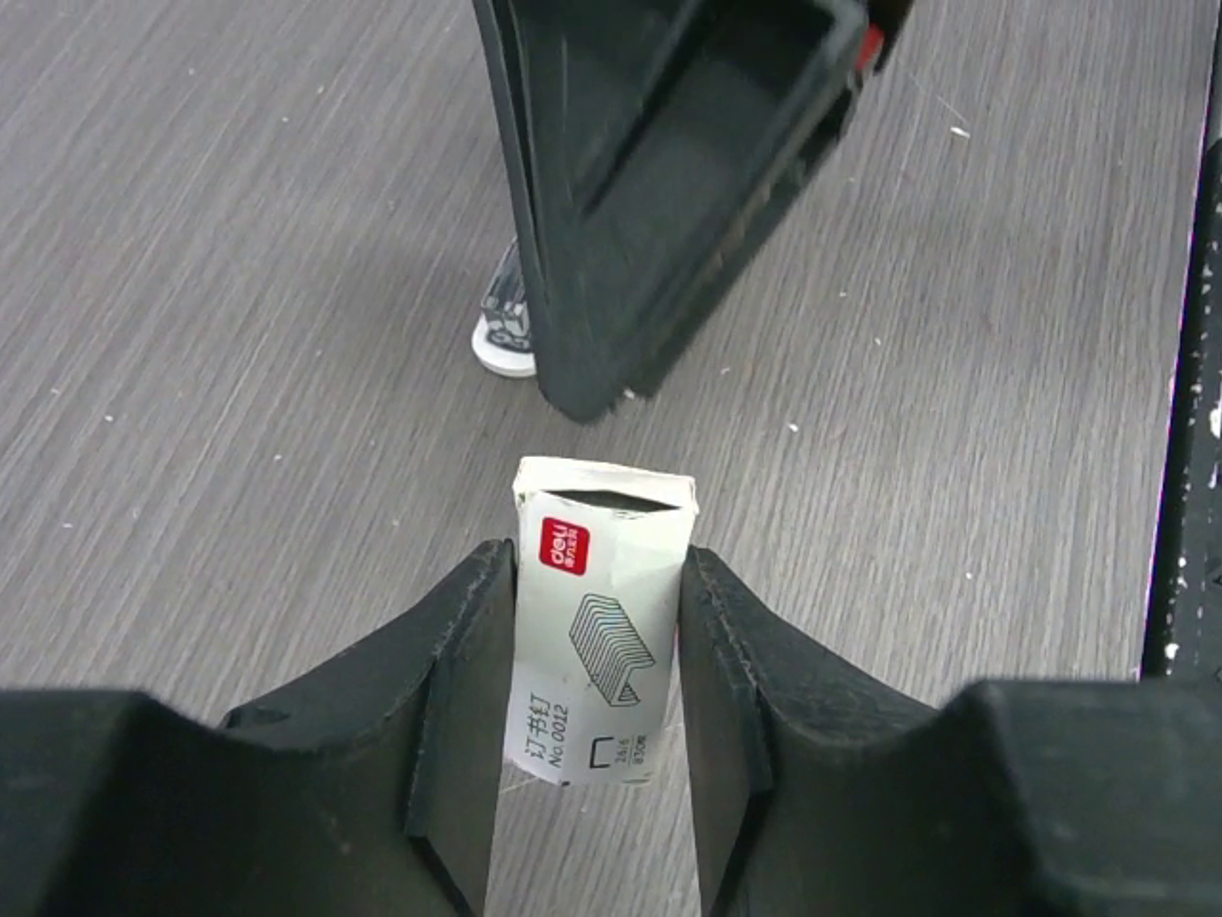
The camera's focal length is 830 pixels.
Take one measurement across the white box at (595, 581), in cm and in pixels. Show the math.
Physical size: about 5.8 cm
Edge pixels: (575, 781), (608, 464)
Size in the image = sqrt((608 - 575)^2 + (781 - 464)^2) = 319 px
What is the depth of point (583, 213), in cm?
14.5
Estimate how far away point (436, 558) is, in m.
0.285
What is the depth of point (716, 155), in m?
0.138
